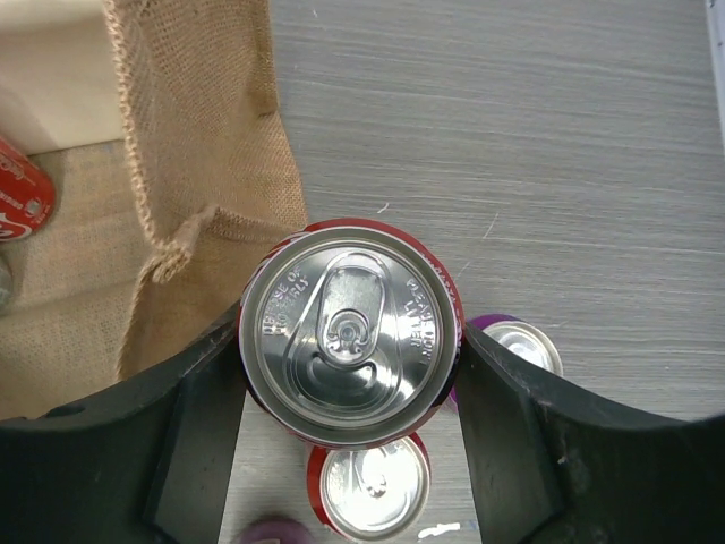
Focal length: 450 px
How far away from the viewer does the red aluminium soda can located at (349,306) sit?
4.7 inches
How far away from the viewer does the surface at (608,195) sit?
15.4 inches
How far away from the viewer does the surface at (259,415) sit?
12.6 inches
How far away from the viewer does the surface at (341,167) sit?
14.3 inches
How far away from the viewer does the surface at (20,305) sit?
12.2 inches
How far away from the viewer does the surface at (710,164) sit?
16.2 inches
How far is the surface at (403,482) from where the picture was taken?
8.5 inches
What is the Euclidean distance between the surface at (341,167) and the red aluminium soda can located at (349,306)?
10.3 inches
